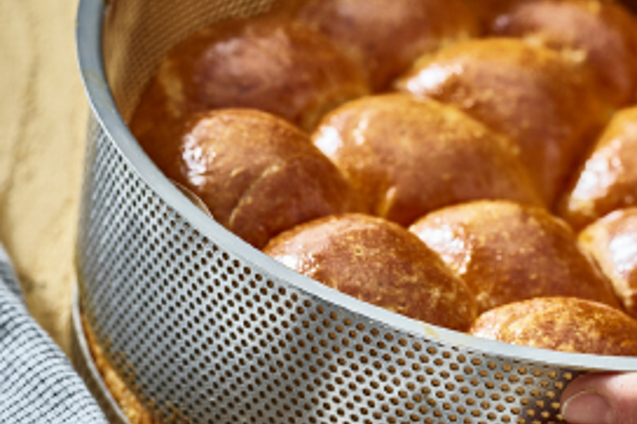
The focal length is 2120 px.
**I'd like the real length of the golden brown bread roll located at (x=251, y=73), please. Answer in centimeters. Roughly is fine. Answer in a sentence.**
Judging from the image, the golden brown bread roll located at (x=251, y=73) is about 5 cm long.

